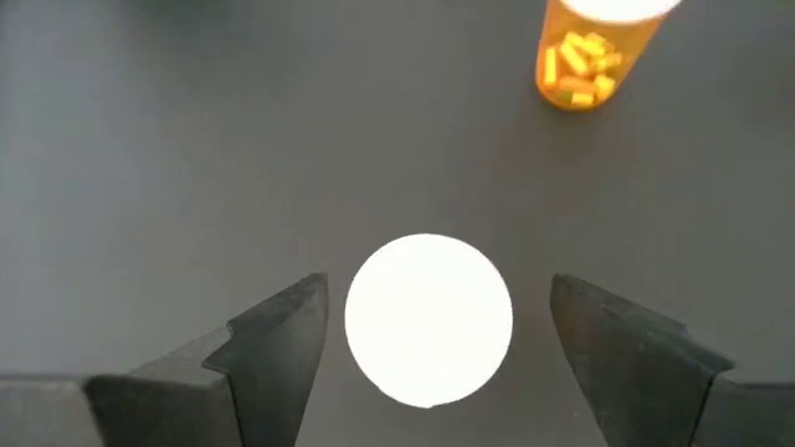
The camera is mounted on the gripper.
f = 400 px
Distance from the claw tips to the white cap at (x=430, y=319) is estimated at 0.6 centimeters.
